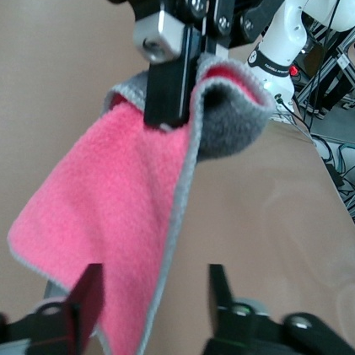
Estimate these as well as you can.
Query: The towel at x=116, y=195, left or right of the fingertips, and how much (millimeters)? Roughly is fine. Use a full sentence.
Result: In the left-right direction, the towel at x=116, y=195 is displaced from the claw by 23 mm to the left.
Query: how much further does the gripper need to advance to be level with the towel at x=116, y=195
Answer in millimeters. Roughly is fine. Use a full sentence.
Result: The fingertips would come level with the towel at x=116, y=195 after a forward move of 21 mm.
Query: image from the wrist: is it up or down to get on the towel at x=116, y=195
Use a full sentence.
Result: The gripper, to aim squarely at the towel at x=116, y=195, must move in the image up.
